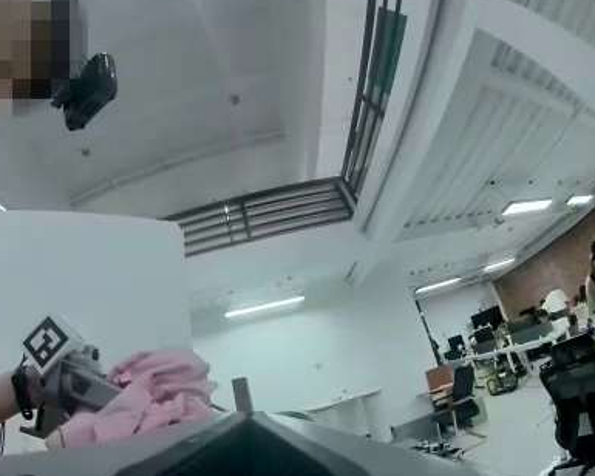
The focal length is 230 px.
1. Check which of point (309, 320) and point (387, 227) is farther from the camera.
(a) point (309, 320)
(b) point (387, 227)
(a) point (309, 320)
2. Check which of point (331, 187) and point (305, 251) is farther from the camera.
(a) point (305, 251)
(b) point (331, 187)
(b) point (331, 187)
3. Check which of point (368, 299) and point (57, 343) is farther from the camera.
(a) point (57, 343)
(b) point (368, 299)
(b) point (368, 299)
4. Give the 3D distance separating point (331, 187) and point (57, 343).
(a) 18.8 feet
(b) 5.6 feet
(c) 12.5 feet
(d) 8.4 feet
(c) 12.5 feet
